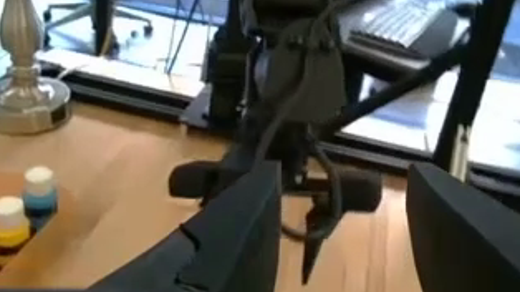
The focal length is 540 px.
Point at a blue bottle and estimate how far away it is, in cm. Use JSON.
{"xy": [40, 191], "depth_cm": 55.4}
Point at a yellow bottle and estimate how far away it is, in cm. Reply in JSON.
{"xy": [10, 226], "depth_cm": 50.6}
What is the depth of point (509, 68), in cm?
372.5
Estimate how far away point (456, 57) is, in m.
0.766
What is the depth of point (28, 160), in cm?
74.0
